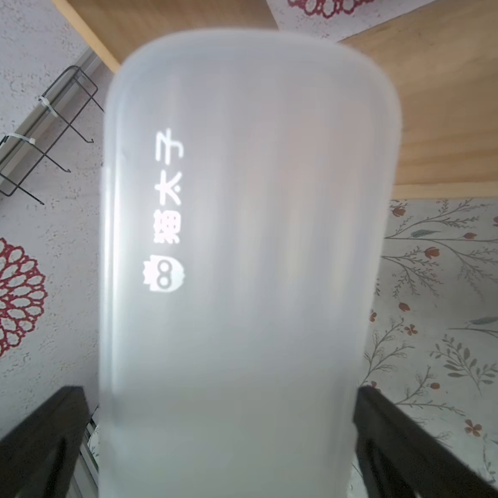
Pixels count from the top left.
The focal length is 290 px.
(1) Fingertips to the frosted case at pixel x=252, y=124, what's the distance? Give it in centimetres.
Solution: around 8.3 cm
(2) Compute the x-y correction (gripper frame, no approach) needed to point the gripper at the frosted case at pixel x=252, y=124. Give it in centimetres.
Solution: 0.9 cm right / 8.0 cm up
